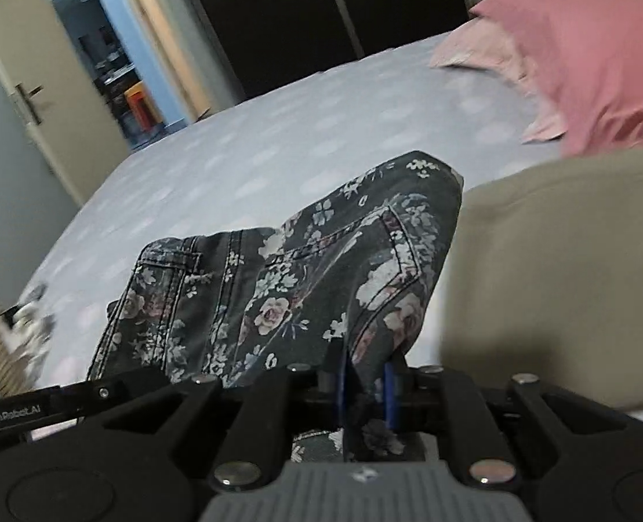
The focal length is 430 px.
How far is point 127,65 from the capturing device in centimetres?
359.6

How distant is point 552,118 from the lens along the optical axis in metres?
0.612

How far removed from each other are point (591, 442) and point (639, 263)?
362 mm

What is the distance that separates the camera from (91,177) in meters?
2.192

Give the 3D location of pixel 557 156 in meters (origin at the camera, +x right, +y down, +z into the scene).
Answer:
(0.356, -0.158, 0.579)

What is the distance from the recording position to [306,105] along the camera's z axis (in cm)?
118.1

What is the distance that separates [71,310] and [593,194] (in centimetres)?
98.1

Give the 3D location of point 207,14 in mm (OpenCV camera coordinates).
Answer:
(-657, -1326, 2051)

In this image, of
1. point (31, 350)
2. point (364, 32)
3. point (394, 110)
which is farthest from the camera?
point (364, 32)

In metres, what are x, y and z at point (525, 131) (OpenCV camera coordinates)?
(0.342, -0.219, 0.658)

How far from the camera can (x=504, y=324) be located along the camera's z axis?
14.27 inches

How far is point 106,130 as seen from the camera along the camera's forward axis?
244.7 centimetres

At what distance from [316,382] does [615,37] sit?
0.721 m

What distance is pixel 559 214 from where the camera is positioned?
392 millimetres

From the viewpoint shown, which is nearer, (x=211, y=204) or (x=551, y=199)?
(x=551, y=199)

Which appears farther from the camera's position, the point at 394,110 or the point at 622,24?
the point at 394,110

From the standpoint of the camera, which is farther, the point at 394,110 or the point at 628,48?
the point at 394,110

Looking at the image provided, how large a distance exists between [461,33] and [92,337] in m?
1.094

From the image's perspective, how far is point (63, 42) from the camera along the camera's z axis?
215.5 centimetres

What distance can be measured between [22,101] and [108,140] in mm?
694

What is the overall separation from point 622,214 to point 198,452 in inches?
17.10

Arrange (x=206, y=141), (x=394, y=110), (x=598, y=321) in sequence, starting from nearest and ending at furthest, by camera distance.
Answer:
1. (x=598, y=321)
2. (x=394, y=110)
3. (x=206, y=141)

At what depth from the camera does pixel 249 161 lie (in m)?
1.033
